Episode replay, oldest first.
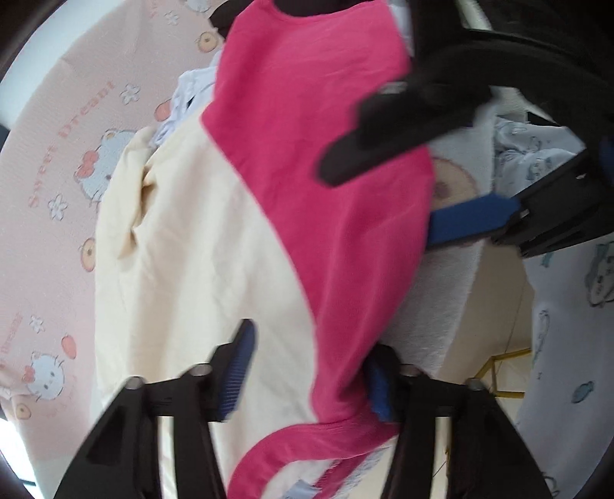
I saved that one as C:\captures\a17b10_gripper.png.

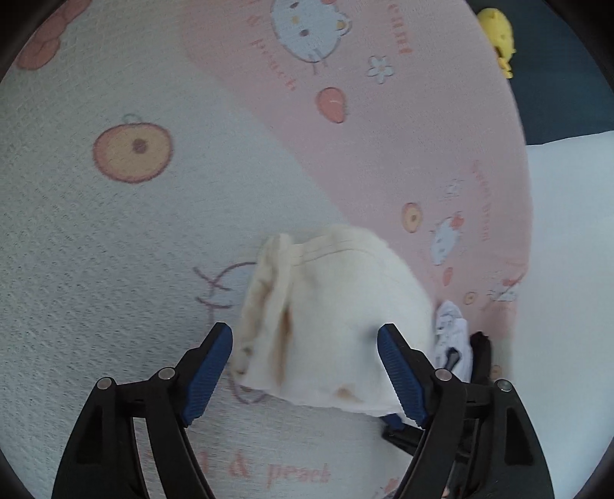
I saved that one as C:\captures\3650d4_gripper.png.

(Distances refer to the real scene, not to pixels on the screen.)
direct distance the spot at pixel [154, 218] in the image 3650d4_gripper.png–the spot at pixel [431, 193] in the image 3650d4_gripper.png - 468 mm
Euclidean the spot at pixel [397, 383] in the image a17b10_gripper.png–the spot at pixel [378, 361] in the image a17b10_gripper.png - 14 mm
